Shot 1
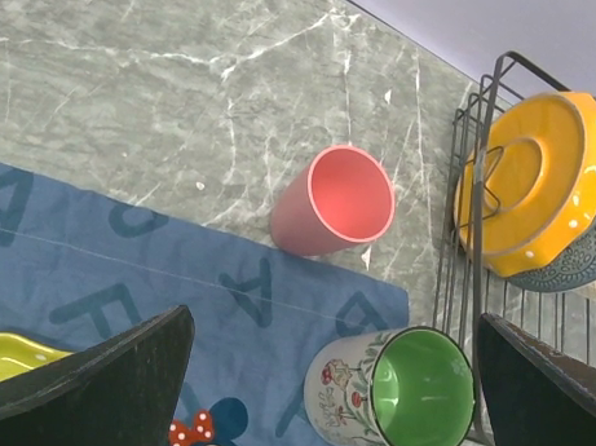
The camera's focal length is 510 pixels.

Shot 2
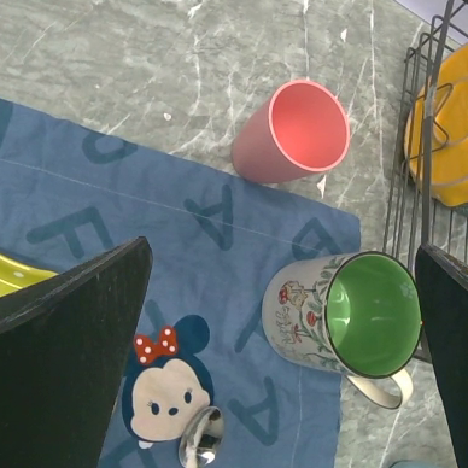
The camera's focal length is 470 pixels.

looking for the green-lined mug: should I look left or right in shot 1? right
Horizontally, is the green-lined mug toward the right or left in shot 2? right
